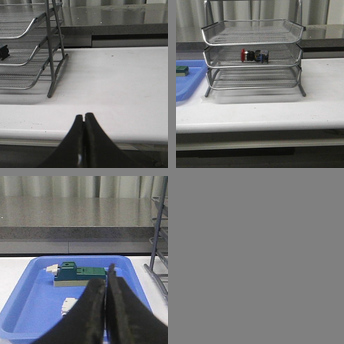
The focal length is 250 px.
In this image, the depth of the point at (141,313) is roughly 8.3 cm.
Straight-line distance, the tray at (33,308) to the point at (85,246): 30.6 cm.
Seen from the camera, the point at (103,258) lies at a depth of 68.4 cm.
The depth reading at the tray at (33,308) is 51.0 cm.
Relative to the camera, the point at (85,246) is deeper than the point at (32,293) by 19.9 cm.
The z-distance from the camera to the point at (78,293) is 55.8 cm.
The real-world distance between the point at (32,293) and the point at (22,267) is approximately 14.8 cm.
